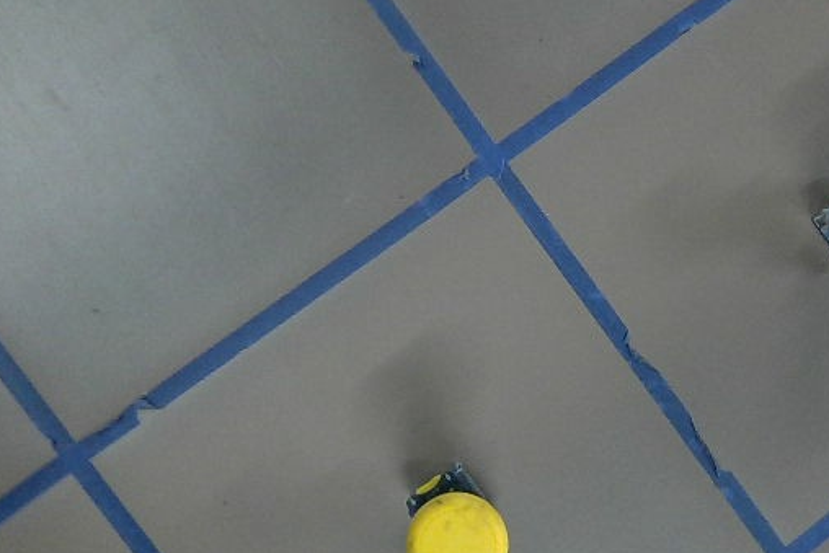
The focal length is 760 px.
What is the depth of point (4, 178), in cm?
34.9
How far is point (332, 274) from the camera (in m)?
0.357
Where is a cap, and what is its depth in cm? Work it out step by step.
Pixel: (457, 532)
Opposite edges: (407, 544), (508, 544)
Size in pixels = 508 - 407 = 101 px
Physical size ~ 3.8 cm
Distance = focal length * physical size / size in pixels = 760 * 3.8 / 101 = 28.6 cm
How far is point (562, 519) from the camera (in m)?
0.363
